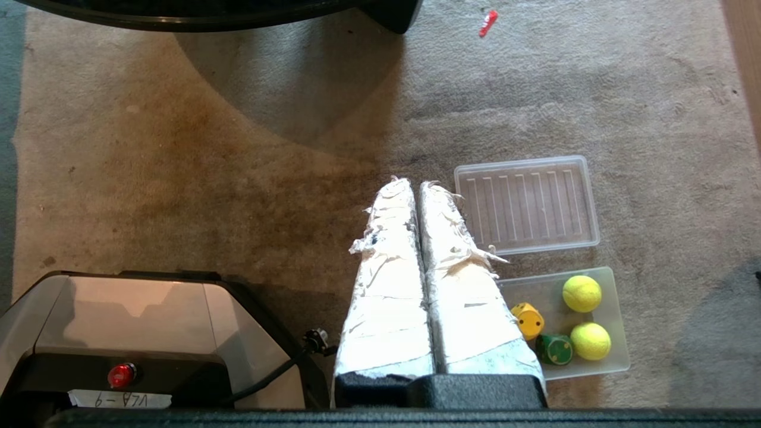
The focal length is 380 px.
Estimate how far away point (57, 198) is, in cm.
75.5
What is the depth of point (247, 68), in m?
0.792
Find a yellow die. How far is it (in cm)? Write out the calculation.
Position in the image: (532, 317)
Edge pixels: (521, 303), (537, 335)
Apparent size = √((537 - 521)² + (335 - 303)²) = 36 px
True size ≈ 6.0 cm
Depth = focal length · true size / apparent size = 380 · 6.0 / 36 = 63.3 cm
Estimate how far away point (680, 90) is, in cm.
79.2
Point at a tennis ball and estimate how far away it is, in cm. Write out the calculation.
Position in the image: (582, 293)
Edge pixels: (582, 276), (582, 312)
Apparent size = 312 - 276 = 36 px
True size ≈ 6.5 cm
Depth = focal length · true size / apparent size = 380 · 6.5 / 36 = 68.6 cm
